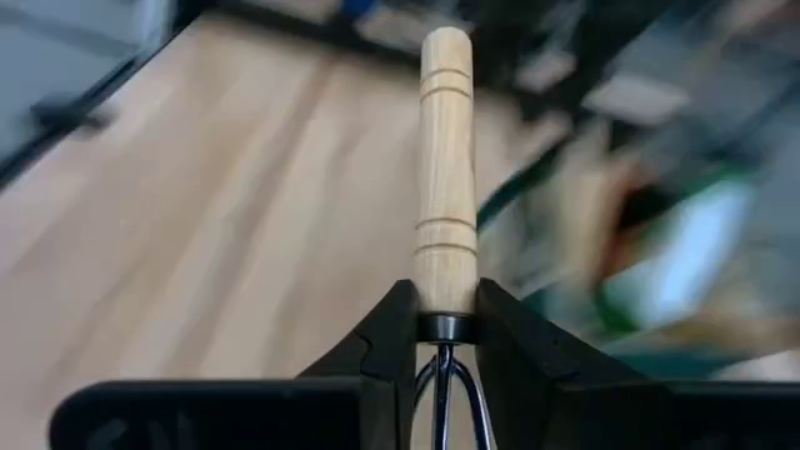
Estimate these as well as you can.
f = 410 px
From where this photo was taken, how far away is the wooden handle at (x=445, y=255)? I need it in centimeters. 10.1 cm.
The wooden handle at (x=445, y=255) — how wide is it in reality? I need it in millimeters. 15 mm.
